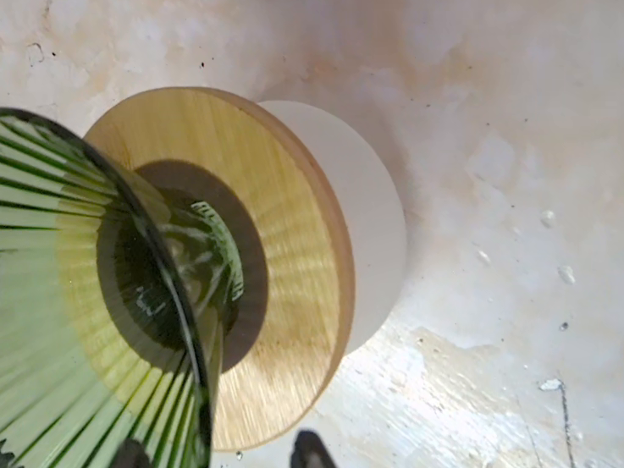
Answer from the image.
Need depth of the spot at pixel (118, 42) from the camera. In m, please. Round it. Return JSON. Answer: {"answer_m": 0.27}
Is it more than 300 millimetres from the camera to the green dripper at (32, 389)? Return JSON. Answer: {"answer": false}
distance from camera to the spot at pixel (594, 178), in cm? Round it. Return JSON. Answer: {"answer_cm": 21}
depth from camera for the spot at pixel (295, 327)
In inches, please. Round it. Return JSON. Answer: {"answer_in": 6}
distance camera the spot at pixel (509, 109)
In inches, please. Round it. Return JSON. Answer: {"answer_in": 9}
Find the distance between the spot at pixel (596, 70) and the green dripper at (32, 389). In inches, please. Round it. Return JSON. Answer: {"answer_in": 8}
